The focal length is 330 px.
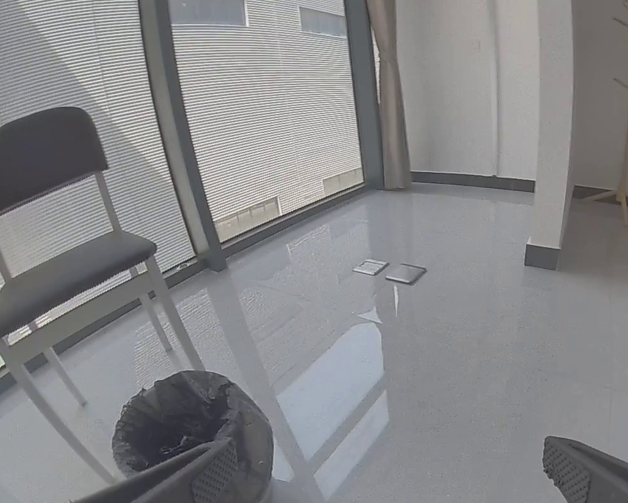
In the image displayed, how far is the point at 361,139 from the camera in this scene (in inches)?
96.11

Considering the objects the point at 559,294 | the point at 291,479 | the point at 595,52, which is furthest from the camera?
the point at 595,52

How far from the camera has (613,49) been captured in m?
1.221

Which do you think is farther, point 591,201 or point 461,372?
point 591,201

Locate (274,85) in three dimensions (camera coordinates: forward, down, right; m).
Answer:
(1.851, -0.970, -0.255)

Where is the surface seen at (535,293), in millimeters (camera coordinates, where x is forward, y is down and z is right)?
(931, 132, 745)

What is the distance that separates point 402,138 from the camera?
7.526 ft

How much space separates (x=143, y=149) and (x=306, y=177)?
101.9 cm

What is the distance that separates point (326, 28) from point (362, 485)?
2.488 m

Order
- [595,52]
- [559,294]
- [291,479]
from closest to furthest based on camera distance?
1. [291,479]
2. [559,294]
3. [595,52]

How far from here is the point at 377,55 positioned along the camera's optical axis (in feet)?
7.256

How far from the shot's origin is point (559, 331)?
742 mm

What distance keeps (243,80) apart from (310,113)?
52.3 cm

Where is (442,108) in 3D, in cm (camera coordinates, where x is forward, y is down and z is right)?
(221.6, -108.9, 91.4)

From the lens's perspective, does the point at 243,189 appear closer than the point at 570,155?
No

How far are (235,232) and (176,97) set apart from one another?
0.749 metres

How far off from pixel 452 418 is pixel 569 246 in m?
1.085

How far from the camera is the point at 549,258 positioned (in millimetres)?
1034

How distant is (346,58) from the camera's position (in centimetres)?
222.0

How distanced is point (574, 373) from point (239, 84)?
6.318 feet

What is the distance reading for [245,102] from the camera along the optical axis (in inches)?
68.58

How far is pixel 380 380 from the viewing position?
2.496ft

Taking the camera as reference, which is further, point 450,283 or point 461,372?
point 450,283
